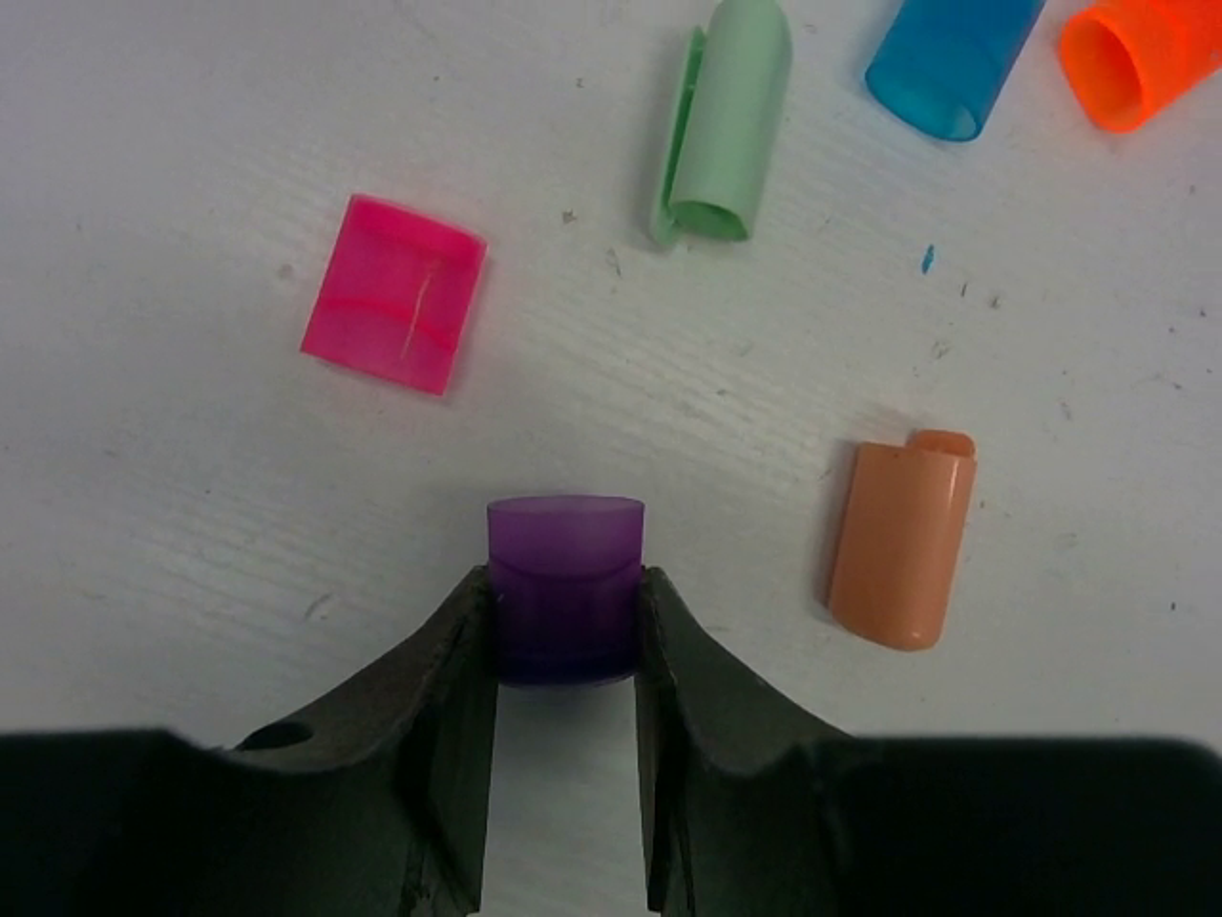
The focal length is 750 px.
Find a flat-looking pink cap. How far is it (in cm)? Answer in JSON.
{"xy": [394, 293], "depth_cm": 13.3}
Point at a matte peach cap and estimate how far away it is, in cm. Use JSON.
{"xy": [902, 541], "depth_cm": 14.4}
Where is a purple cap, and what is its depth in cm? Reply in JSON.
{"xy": [564, 589], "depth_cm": 12.5}
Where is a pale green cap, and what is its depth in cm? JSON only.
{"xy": [726, 119], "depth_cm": 13.2}
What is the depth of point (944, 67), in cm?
14.5
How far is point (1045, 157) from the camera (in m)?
0.16
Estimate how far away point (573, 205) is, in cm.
14.8
